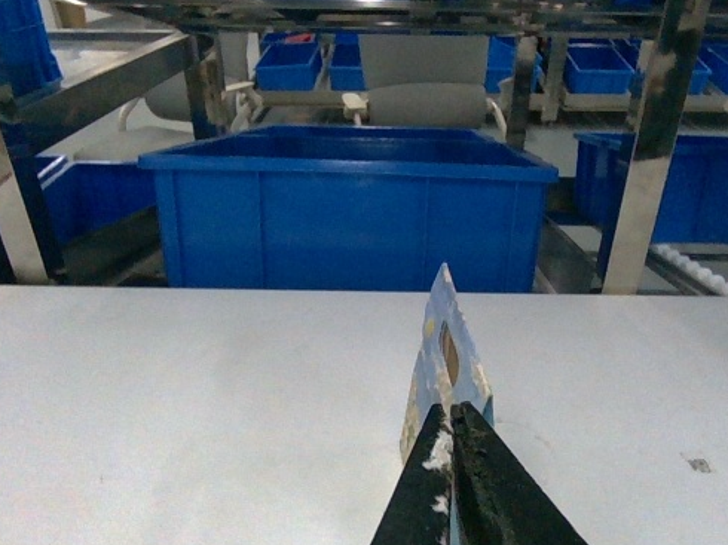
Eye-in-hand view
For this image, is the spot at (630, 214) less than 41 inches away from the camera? Yes.
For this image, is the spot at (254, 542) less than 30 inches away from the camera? Yes.
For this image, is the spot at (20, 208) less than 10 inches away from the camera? No.
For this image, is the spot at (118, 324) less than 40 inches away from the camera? Yes.
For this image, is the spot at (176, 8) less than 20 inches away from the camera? No.
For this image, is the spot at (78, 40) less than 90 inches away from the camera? Yes.
